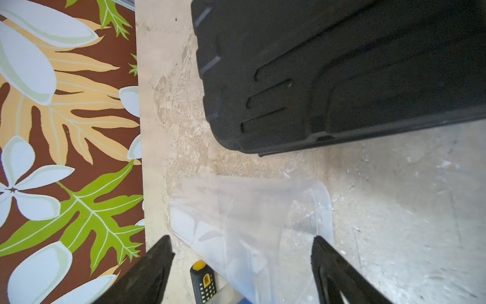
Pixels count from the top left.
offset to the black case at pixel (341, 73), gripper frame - right: 4 centimeters, then up: 8 centimeters, then forward: 1 centimeter
